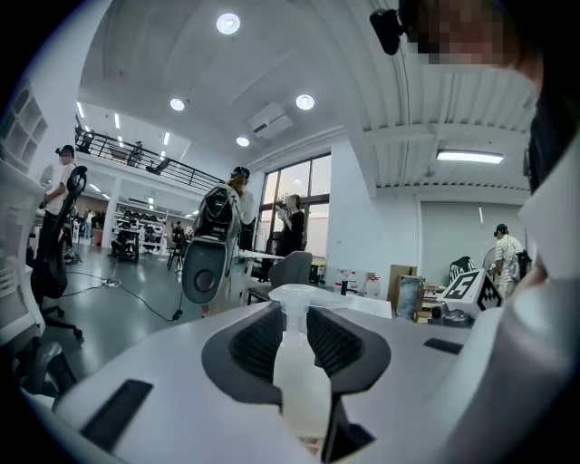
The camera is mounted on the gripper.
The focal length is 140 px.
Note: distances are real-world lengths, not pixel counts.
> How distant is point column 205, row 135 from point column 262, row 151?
2.65 m
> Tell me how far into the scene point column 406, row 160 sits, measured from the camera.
1.86 m
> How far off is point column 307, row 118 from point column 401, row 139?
3.72 m
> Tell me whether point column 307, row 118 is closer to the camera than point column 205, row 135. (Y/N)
Y
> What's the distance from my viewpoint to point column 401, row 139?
1.35 m
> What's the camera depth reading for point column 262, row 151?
5.69 m
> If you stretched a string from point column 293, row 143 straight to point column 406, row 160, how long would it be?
3.89 m
